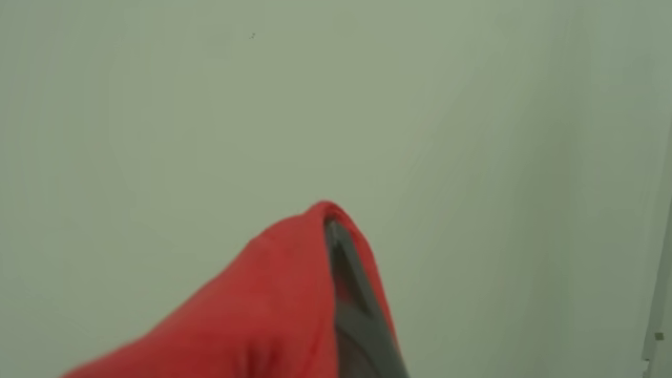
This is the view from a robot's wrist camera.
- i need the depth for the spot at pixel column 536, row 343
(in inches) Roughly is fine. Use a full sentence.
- Relative to the camera, the spot at pixel column 536, row 343 sits at a depth of 34 inches.
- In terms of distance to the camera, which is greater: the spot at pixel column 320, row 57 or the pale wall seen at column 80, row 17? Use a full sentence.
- In this photo, of the spot at pixel column 320, row 57 and the pale wall seen at column 80, row 17, the more distant one is the spot at pixel column 320, row 57.
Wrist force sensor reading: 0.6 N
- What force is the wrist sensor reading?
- The wrist force sensor reads 0.6 N.
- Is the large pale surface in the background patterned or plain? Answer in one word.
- Plain
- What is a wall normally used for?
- A wall is normally used to enclose or divide a space.
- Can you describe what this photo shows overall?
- A pale, slightly greenish wall-like surface fills most of the view. A blurry red item that looks like fabric, with a grey part beside it, rises from the bottom of the photo. A narrow strip of something grey can be seen at the right edge.
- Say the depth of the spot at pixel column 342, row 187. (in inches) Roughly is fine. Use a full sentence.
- The distance between the lens and the spot at pixel column 342, row 187 is 22 inches.
